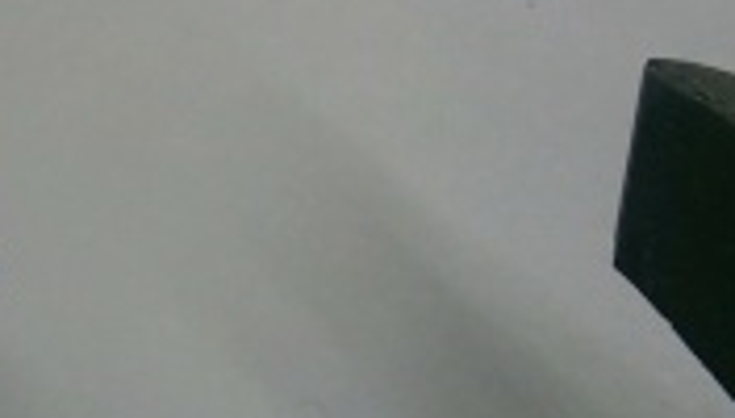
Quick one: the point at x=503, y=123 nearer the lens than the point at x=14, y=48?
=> Yes
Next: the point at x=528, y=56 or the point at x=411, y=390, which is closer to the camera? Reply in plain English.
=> Should be the point at x=411, y=390.
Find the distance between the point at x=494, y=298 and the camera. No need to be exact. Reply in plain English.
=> Close to 151 millimeters.
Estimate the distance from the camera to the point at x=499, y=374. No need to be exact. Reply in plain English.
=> Approximately 145 millimeters.
